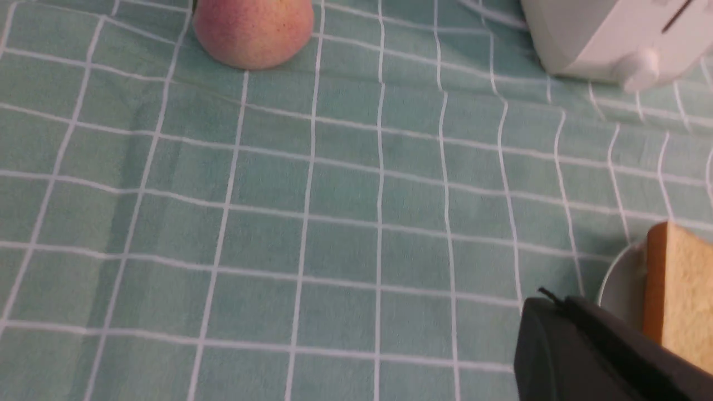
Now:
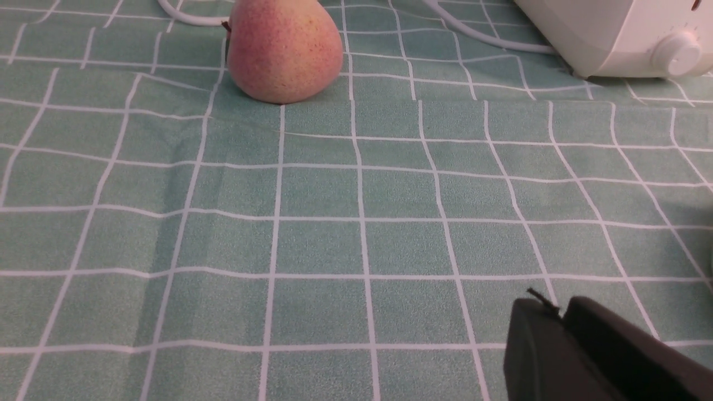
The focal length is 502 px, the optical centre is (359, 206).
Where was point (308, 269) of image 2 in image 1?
[249, 266]
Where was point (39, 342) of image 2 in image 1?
[3, 315]
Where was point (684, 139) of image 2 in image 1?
[619, 158]
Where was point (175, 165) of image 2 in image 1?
[134, 133]
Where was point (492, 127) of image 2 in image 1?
[447, 122]
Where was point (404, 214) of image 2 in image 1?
[344, 214]
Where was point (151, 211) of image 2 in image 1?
[109, 185]
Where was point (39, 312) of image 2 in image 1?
[2, 288]
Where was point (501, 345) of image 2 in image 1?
[399, 352]
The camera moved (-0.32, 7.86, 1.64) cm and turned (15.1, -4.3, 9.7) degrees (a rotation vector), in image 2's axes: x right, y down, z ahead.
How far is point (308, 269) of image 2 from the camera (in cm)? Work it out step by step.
Same point in image 1: (249, 266)
Lens distortion: small
Without the rotation = (249, 266) rotated by (-15.1, 4.3, -9.7) degrees = (305, 422)
Parallax in y = 422 − 269 = 153 px
Pixels from centre = 422 − 206 = 216 px
Depth = (focal length × move down − pixels from centre × move ahead) ÷ parallax = (502 × 7.86 − 216 × 1.64) ÷ 153 = (3945.72 − 354.24) ÷ 153 = 3591.48 ÷ 153 = 23.5 cm
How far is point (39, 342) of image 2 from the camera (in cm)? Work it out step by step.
Same point in image 1: (3, 315)
Lens distortion: small
Without the rotation = (3, 315) rotated by (-15.1, 4.3, -9.7) degrees = (57, 517)
Parallax in y = 517 − 342 = 175 px
Pixels from centre = 517 − 206 = 311 px
Depth = (focal length × move down − pixels from centre × move ahead) ÷ parallax = (502 × 7.86 − 311 × 1.64) ÷ 175 = (3945.72 − 510.04) ÷ 175 = 3435.68 ÷ 175 = 19.6 cm
